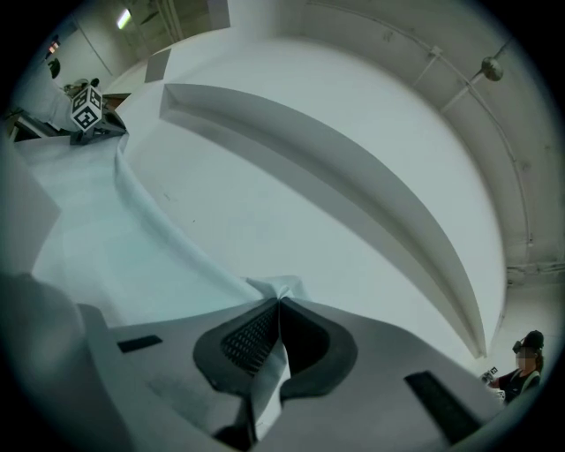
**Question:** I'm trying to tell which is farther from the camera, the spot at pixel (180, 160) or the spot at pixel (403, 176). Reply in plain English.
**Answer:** The spot at pixel (180, 160) is further.

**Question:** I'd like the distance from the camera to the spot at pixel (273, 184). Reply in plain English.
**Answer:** The depth is 42.8 centimetres.

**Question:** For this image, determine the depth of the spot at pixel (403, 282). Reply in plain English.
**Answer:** Around 39.2 centimetres.

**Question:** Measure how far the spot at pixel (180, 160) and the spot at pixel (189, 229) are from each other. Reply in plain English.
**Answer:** It comes to 30.9 centimetres.

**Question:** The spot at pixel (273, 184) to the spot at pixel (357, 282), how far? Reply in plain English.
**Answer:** Estimated: 42.5 centimetres.

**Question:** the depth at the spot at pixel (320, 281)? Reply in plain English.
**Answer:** Approximately 38.4 centimetres.

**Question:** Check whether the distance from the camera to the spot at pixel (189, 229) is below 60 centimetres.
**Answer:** yes

